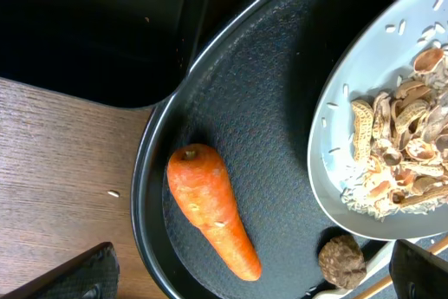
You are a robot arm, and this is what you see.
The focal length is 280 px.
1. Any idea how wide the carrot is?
0.028 metres
